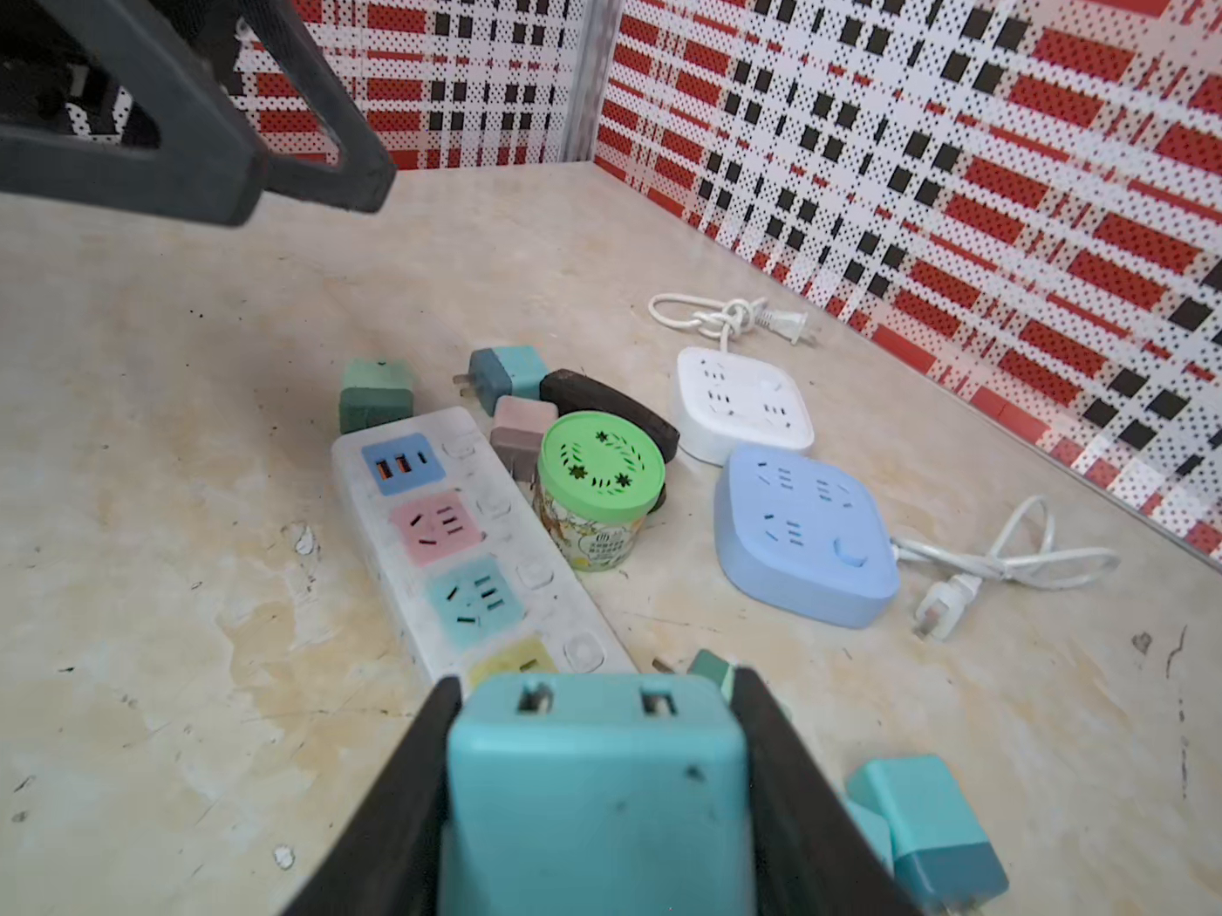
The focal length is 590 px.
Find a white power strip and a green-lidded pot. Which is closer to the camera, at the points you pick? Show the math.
White power strip: at (490, 603), depth ≈ 25.7 cm
Green-lidded pot: at (601, 457), depth ≈ 31.4 cm
Comparison: 25.7 < 31.4
Closer: white power strip
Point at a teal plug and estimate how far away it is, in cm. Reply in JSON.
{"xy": [950, 871], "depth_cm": 22.1}
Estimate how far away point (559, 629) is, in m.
0.255
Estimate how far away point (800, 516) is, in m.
0.343
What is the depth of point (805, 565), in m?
0.314
